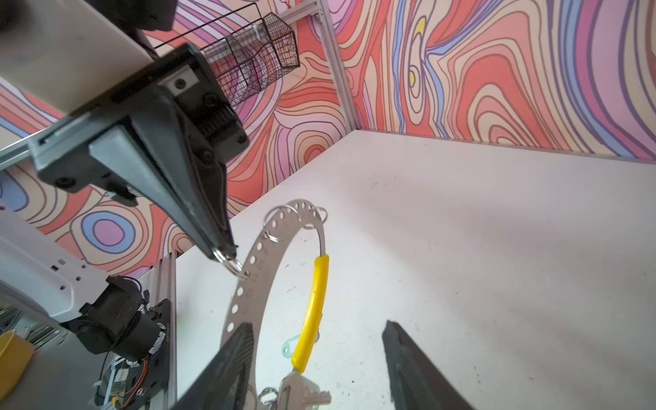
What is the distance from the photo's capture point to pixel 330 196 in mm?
578

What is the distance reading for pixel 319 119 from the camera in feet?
2.666

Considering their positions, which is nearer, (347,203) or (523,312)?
(523,312)

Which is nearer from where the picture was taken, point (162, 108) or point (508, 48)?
point (162, 108)

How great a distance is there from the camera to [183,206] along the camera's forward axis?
0.373 feet

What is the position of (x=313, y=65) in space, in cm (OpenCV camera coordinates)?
(-0.2, -42.3, 75.0)

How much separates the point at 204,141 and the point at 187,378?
14.89 inches

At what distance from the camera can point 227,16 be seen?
594mm

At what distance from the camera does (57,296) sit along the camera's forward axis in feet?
1.030

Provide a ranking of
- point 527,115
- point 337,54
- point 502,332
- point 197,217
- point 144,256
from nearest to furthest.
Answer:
point 197,217, point 502,332, point 527,115, point 144,256, point 337,54

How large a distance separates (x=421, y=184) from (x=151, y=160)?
1.548ft

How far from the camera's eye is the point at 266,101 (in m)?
0.711

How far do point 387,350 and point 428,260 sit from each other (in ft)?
0.939

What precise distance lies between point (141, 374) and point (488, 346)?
50.3 centimetres

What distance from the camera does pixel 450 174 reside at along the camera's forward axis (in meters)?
0.465

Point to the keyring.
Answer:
(234, 267)

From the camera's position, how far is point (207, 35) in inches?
22.97

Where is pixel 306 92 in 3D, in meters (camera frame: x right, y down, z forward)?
(-0.028, -0.347, 0.763)
